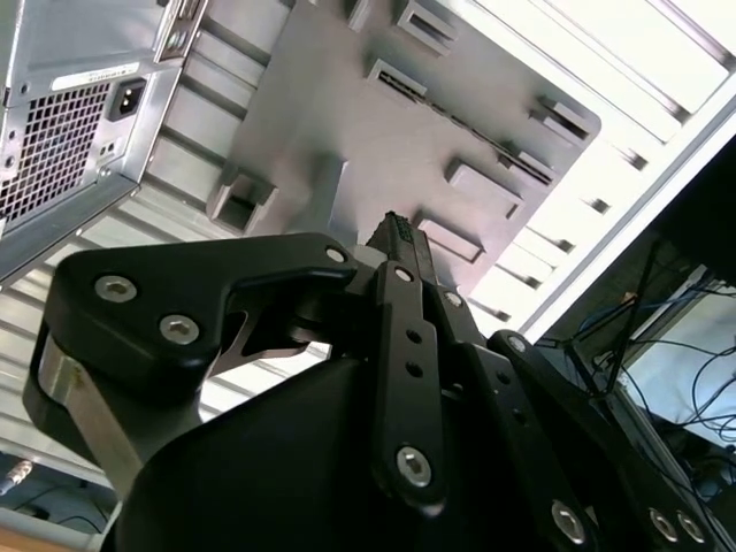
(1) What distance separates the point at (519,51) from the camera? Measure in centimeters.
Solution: 29.4 centimeters.
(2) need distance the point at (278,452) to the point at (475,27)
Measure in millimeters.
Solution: 297 millimeters.
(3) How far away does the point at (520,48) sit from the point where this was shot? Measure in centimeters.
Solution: 29.4 centimeters.
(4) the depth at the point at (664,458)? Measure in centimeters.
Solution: 111.8 centimeters.
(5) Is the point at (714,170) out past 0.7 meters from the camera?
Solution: Yes.
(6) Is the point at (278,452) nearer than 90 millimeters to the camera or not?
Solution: Yes.
